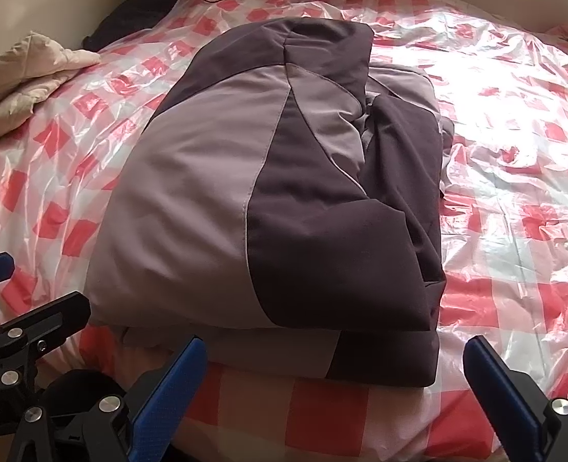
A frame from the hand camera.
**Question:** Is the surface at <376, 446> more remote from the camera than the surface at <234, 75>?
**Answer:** No.

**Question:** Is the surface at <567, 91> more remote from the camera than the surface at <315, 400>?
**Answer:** Yes.

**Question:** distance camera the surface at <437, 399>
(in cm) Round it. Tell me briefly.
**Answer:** The camera is 18 centimetres from the surface at <437, 399>.

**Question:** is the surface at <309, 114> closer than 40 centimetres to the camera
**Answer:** Yes.

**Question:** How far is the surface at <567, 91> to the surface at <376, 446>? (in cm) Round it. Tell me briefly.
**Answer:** They're about 83 centimetres apart.

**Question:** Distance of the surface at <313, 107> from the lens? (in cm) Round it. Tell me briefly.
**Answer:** I'd say 20 centimetres.

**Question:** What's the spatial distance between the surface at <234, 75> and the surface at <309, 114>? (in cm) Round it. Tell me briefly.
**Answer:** Around 8 centimetres.

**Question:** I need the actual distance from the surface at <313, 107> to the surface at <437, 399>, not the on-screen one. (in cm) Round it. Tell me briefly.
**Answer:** Somewhere around 22 centimetres.

